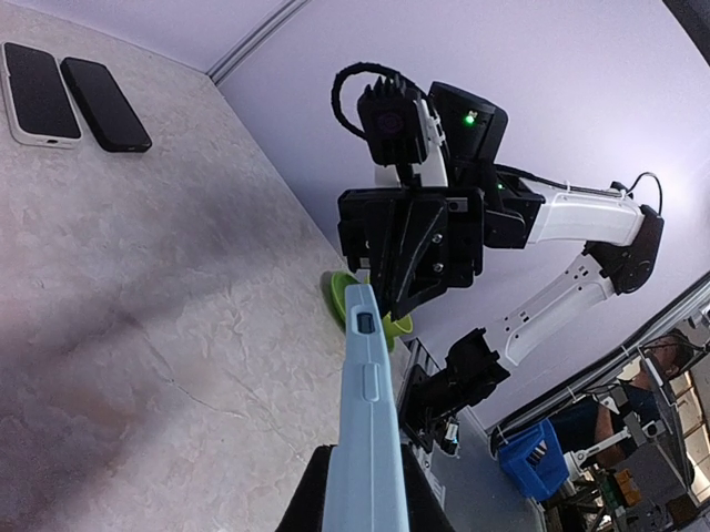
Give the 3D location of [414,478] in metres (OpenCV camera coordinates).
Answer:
(0.012, 0.043, 0.072)

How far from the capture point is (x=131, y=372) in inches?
8.90

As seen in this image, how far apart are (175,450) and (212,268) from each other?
0.656 ft

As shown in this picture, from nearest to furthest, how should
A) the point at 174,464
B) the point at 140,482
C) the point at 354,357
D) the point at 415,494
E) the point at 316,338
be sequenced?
the point at 415,494, the point at 354,357, the point at 140,482, the point at 174,464, the point at 316,338

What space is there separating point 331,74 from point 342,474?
2.659 ft

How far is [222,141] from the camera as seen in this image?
1.927 ft

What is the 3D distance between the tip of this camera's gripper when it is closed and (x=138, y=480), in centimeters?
17.1

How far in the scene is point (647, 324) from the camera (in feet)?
2.191

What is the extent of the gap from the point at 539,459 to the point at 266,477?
72.6cm

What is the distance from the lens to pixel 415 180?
0.254 metres

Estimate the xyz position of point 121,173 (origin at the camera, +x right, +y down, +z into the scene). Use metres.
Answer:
(-0.231, -0.092, 0.331)

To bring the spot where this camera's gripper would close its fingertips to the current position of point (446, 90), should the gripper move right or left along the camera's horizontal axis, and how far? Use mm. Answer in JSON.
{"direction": "right", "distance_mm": 71}

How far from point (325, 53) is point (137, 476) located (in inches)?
31.55

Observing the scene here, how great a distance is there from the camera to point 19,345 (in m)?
0.163

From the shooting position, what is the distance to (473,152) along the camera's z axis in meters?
0.299

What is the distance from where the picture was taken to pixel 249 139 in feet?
2.284

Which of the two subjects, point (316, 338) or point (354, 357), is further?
point (316, 338)

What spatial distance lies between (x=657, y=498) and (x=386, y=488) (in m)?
4.352

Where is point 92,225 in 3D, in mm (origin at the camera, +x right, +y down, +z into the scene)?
(-212, -33, 265)

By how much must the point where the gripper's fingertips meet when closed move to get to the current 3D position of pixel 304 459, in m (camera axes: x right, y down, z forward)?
(-0.046, 0.117, 0.218)

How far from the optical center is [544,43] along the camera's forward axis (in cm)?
63.1

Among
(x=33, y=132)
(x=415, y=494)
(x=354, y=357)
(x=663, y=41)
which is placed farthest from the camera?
(x=663, y=41)

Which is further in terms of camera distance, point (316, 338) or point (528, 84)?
point (528, 84)

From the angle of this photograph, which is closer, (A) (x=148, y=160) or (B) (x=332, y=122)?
(A) (x=148, y=160)

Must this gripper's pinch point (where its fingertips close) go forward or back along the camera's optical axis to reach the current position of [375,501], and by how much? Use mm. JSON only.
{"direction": "back", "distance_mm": 37}

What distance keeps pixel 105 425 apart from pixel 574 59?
886 mm

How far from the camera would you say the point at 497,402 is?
776 mm
